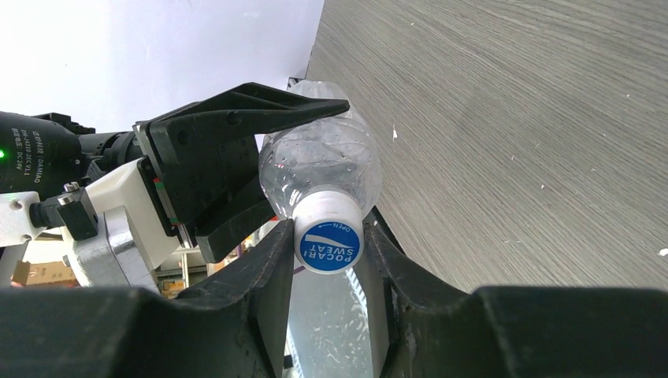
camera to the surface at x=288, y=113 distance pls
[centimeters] 21.1 centimeters
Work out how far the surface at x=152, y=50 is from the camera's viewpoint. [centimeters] 61.6 centimeters
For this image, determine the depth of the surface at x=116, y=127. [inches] 26.8 inches
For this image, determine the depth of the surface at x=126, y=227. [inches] 5.8 inches
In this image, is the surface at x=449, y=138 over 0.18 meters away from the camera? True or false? true
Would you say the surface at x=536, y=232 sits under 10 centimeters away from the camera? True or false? false
